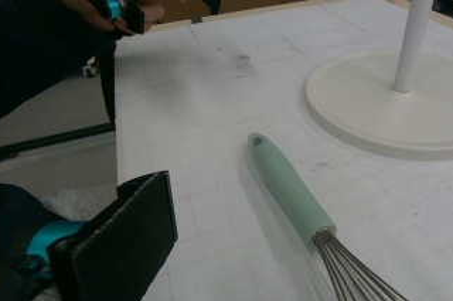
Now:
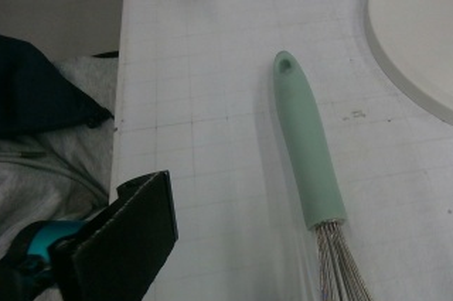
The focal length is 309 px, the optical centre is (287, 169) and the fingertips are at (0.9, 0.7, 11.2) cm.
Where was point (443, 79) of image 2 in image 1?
[377, 129]
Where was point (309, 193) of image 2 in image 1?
[299, 215]
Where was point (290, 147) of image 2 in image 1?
[277, 191]
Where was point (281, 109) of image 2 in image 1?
[262, 168]
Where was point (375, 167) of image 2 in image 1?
[347, 197]
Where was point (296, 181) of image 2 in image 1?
[287, 214]
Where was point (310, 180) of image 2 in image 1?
[299, 206]
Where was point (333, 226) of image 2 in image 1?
[328, 234]
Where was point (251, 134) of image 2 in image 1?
[240, 196]
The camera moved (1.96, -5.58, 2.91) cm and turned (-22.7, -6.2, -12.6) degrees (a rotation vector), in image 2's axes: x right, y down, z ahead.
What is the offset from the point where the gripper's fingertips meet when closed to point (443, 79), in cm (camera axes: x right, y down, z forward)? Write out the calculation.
Same point in image 1: (377, 129)
Lens distortion: small
With the camera's turn undone = (377, 129) rotated by (22.7, 6.2, 12.6) degrees = (453, 16)
Parallax in y = 16 - 79 = -63 px
Pixels from centre = 16 - 169 = -153 px
Depth = (focal length * move down - pixels from centre * move ahead) / parallax = (309 * (-5.58) - (-153) * 2.91) / (-63) = (-1724.22 - (-445.23)) / (-63) = -1278.99 / (-63) = 20.3 cm
Right of the camera ≈ 10.4 cm
Down from the camera ≈ -5.9 cm
Offset = (right, down, depth) - fingertips = (10.4, -5.9, 20.3) - (0.9, 0.7, 11.2) = (9.5, -6.6, 9.1) cm
If I closed now, would that point be between the fingertips? no
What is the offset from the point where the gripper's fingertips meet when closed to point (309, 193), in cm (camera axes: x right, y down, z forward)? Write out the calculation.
Same point in image 1: (299, 215)
Lens distortion: small
With the camera's turn undone = (299, 215) rotated by (22.7, 6.2, 12.6) degrees = (337, 97)
Parallax in y = 97 - 193 = -96 px
Pixels from centre = 97 - 169 = -72 px
Depth = (focal length * move down - pixels from centre * move ahead) / parallax = (309 * (-5.58) - (-72) * 2.91) / (-96) = (-1724.22 - (-209.52)) / (-96) = -1514.7 / (-96) = 15.8 cm
Right of the camera = (x - centre x) * depth / focal length = (309 - 287) * 15.8 / 309 = 1.1 cm
Down from the camera = (y - centre y) * depth / focal length = (193 - 169) * 15.8 / 309 = 1.2 cm
Offset = (right, down, depth) - fingertips = (1.1, 1.2, 15.8) - (0.9, 0.7, 11.2) = (0.2, 0.5, 4.6) cm
If I closed now, would that point be between the fingertips? no
